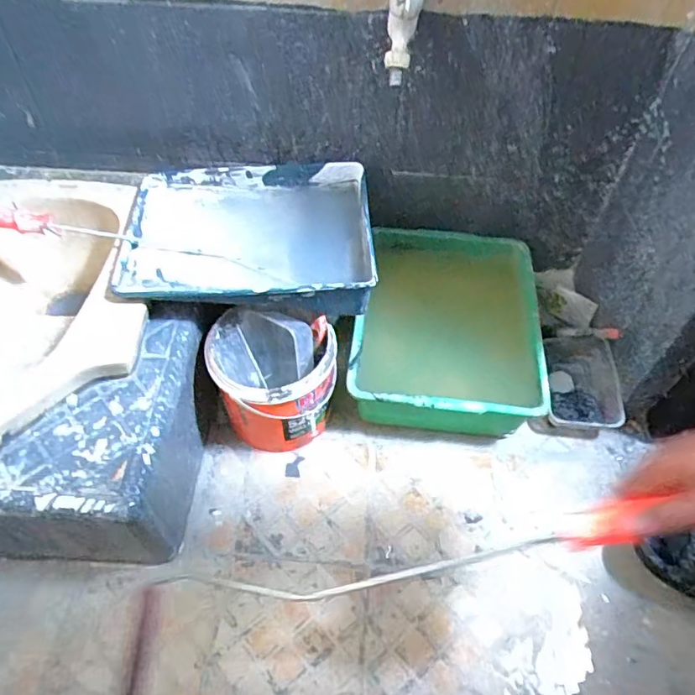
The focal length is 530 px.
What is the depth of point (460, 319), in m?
0.87
